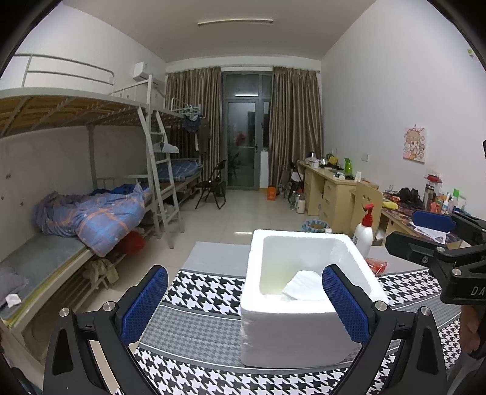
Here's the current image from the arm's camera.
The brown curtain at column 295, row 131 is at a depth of 345 cm.
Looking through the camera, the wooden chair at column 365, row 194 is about 114 cm away.
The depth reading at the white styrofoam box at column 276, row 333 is 17 cm.
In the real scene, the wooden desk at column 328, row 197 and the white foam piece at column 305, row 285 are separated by 190 cm, point to point.
